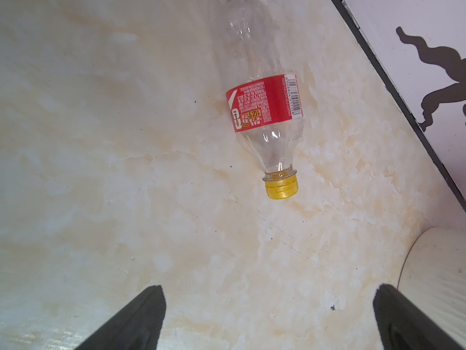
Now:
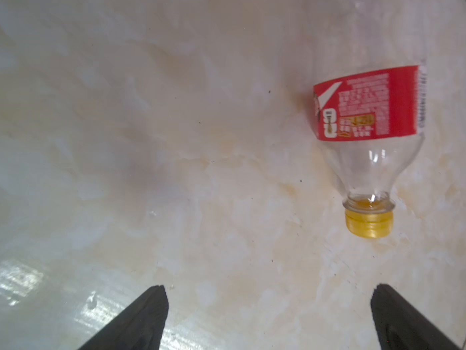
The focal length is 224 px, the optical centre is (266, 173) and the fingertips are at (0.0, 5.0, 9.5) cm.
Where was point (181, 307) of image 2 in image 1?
[142, 275]
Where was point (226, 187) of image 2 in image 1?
[169, 176]
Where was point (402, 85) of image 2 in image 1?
[275, 88]
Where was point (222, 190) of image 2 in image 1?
[166, 179]
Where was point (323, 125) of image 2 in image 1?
[234, 121]
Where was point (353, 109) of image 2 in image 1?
[247, 107]
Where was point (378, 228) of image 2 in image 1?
[286, 190]
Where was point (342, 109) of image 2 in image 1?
[241, 108]
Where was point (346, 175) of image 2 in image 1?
[258, 155]
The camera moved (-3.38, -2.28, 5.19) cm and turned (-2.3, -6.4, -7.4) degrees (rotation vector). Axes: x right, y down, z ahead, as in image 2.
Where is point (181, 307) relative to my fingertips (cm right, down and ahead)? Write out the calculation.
In image 1: (142, 275)
Lens distortion: small
Without the rotation = (142, 275) rotated by (2.3, 6.4, 7.4) degrees = (164, 245)
Disparity in y = 245 − 307 = -62 px
Pixels from centre = 245 − 173 = 72 px
Depth = (focal length × move down − pixels from centre × move ahead) / disparity = (224 × (-2.28) − 72 × 5.19) / (-62) = (-510.72 − 373.68) / (-62) = -884.4 / (-62) = 14.3 cm
Right of the camera ≈ -5.5 cm
Down from the camera ≈ 8.0 cm
From the fingertips = (right, down, depth) − fingertips = (-5.5, 8.0, 14.3) − (0.0, 5.0, 9.5) = (-5.5, 3.0, 4.8) cm
If I closed now, would that point be between the fingertips? no
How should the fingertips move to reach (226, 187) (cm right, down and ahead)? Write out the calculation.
In image 1: (169, 176)
Lens distortion: small
Without the rotation = (169, 176) rotated by (2.3, 6.4, 7.4) degrees = (198, 157)
Disparity in y = 157 − 187 = -30 px
Pixels from centre = 157 − 173 = -16 px
Depth = (focal length × move down − pixels from centre × move ahead) / disparity = (224 × (-2.28) − (-16) × 5.19) / (-30) = (-510.72 − (-83.04)) / (-30) = -427.68 / (-30) = 14.3 cm
Right of the camera = (x − centre x) × depth / focal length = (226 − 266) × 14.3 / 224 = -2.6 cm
Down from the camera = (y − centre y) × depth / focal length = (187 − 173) × 14.3 / 224 = 0.9 cm
From the fingertips = (right, down, depth) − fingertips = (-2.6, 0.9, 14.3) − (0.0, 5.0, 9.5) = (-2.6, -4.1, 4.8) cm
If I closed now, would that point be between the fingertips? no
